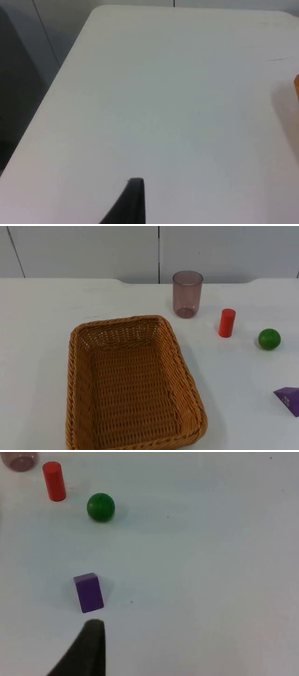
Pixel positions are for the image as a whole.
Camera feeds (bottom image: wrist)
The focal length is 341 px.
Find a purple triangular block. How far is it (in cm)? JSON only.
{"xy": [89, 592], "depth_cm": 42.8}
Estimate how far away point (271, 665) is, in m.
0.388
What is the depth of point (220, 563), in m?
0.483
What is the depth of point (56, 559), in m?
0.489
